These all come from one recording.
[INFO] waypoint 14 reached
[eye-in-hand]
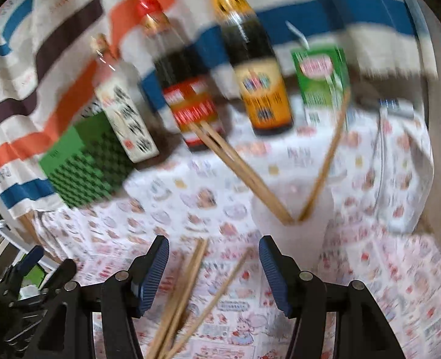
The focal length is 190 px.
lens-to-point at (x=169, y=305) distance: 223 millimetres
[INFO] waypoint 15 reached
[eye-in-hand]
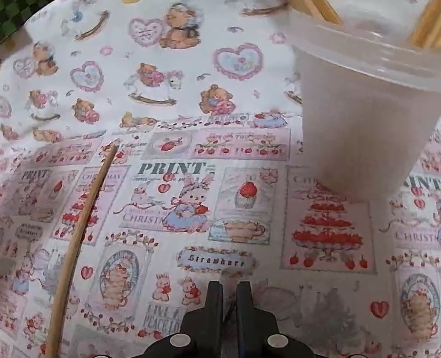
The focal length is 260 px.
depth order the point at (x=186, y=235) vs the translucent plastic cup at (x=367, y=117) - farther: The point at (x=186, y=235)
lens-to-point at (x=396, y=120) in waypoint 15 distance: 92 millimetres
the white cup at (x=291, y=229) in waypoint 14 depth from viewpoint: 165 millimetres
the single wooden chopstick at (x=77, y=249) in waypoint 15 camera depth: 162 millimetres
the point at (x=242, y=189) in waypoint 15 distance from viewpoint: 168 millimetres
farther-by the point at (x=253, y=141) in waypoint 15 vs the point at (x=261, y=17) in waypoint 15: 43 millimetres
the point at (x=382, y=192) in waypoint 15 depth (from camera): 140 millimetres
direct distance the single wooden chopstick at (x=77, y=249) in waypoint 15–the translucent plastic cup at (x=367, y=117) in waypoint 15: 193 millimetres
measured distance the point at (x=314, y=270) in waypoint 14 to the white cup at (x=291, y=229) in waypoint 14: 103 millimetres
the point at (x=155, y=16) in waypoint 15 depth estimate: 157 millimetres
